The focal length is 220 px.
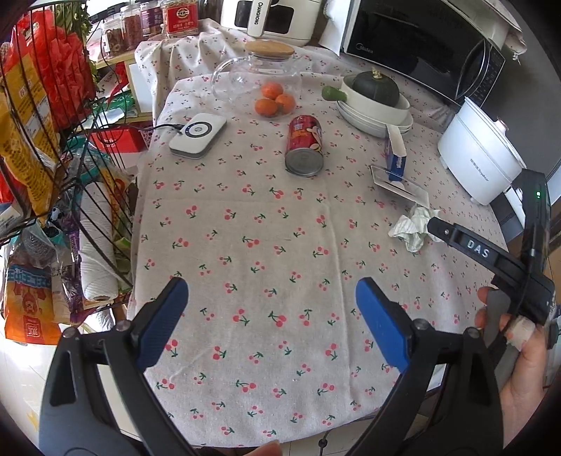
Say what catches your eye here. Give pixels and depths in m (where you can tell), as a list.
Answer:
- white charger (198, 135): 0.285 m
- microwave (420, 42)
- carton (396, 154): 0.271 m
- glass jug (257, 75)
- tissue (414, 227): 0.231 m
- can (305, 145): 0.253 m

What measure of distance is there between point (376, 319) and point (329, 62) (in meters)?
0.497

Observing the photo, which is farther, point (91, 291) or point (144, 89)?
point (144, 89)

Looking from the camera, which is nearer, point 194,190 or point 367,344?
point 367,344

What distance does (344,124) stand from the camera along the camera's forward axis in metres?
0.370

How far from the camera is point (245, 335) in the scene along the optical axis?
0.181 metres

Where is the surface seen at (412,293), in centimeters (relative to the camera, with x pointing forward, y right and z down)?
(22.1, 17.9, 9.2)

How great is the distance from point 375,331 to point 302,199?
0.659 feet

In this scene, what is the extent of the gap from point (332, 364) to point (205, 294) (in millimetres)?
145

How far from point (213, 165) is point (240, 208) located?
7.9cm

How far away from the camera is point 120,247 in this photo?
224mm

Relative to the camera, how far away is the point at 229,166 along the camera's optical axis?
27.9 centimetres

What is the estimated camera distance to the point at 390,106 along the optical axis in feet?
1.081

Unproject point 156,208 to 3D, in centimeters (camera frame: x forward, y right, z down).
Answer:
(23.3, -13.8, -1.5)

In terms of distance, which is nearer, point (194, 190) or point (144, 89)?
point (194, 190)

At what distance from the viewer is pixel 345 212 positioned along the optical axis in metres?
0.269

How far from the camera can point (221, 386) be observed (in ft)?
0.496

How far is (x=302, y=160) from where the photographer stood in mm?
268
